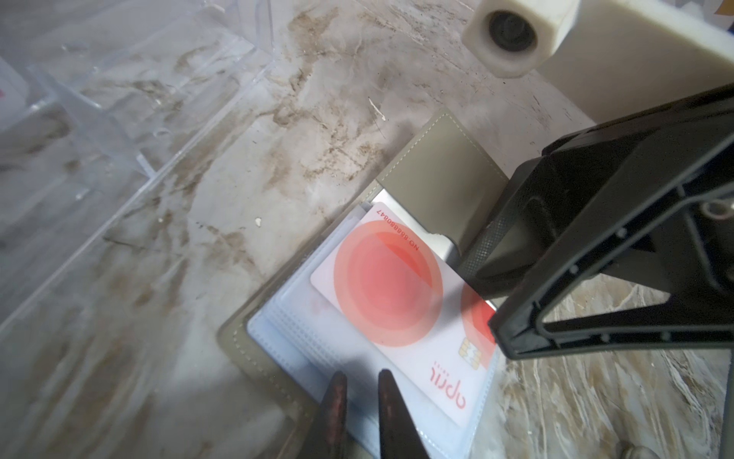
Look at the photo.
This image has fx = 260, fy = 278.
Lining up the fingers on the white-pinkish card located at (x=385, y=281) means moving them 1 centimetre right and 2 centimetres up.
Seen from the camera, the white-pinkish card lies at a depth of 11 centimetres.
